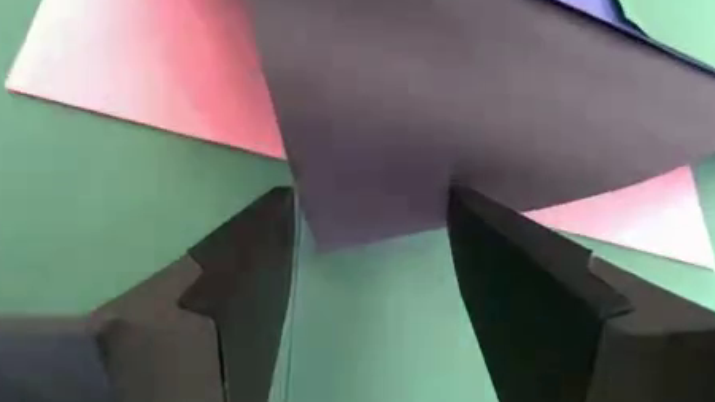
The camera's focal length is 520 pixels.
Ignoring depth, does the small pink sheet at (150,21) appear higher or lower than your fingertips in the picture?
Higher
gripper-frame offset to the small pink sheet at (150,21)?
Left: 5.7 cm / up: 3.5 cm / forward: 3.4 cm
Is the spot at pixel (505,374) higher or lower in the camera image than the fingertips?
Lower
